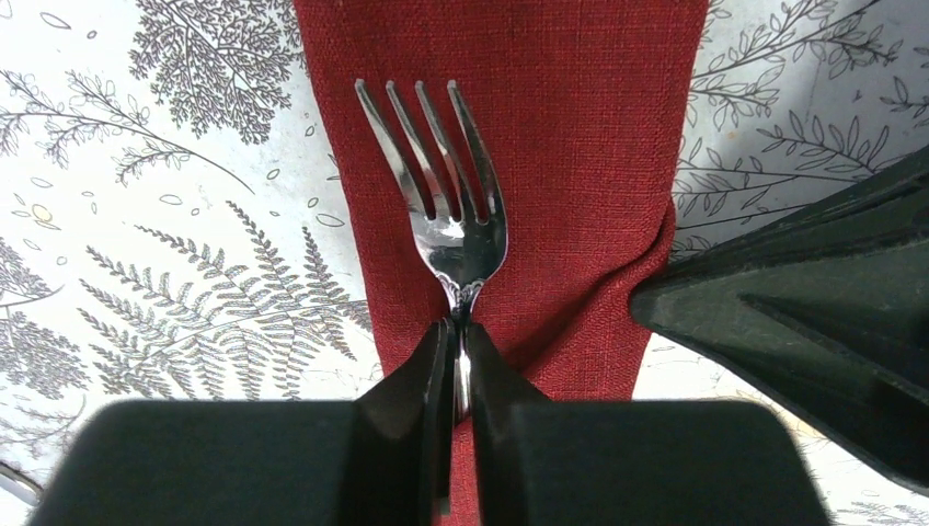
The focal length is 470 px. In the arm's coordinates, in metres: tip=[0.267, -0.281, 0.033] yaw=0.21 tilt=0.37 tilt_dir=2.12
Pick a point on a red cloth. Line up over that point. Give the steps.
Red cloth: pixel (571, 132)
Spot straight below the gripper: (459, 327)
Error right in the picture ~ 0.029 m
Error up in the picture ~ 0.058 m
Picture right, in the arm's axes = (cos(yaw), sin(yaw)) = (cos(0.21), sin(0.21)) = (0.978, 0.208)
Picture up, in the arm's axes = (-sin(yaw), cos(yaw)) = (-0.208, 0.978)
Move = error right * picture right + error up * picture up = 0.029 * (0.978, 0.208) + 0.058 * (-0.208, 0.978) = (0.016, 0.063) m
New position = tip + move = (0.267, -0.281) + (0.016, 0.063) = (0.283, -0.218) m
Distance to move = sqrt(0.016**2 + 0.063**2) = 0.065 m
Lined up already (within 0.02 m)? 0.065 >= 0.02, so no
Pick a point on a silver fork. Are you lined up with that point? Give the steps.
Silver fork: pixel (449, 225)
Spot straight below the gripper: (459, 327)
Error right in the picture ~ -0.002 m
Error up in the picture ~ 0.036 m
Picture right, in the arm's axes = (cos(yaw), sin(yaw)) = (cos(0.21), sin(0.21)) = (0.978, 0.208)
Picture up, in the arm's axes = (-sin(yaw), cos(yaw)) = (-0.208, 0.978)
Move = error right * picture right + error up * picture up = -0.002 * (0.978, 0.208) + 0.036 * (-0.208, 0.978) = (-0.009, 0.035) m
New position = tip + move = (0.267, -0.281) + (-0.009, 0.035) = (0.258, -0.246) m
Distance to move = sqrt((-0.009)**2 + 0.035**2) = 0.036 m
Lined up (within 0.02 m)? 0.036 >= 0.02, so no
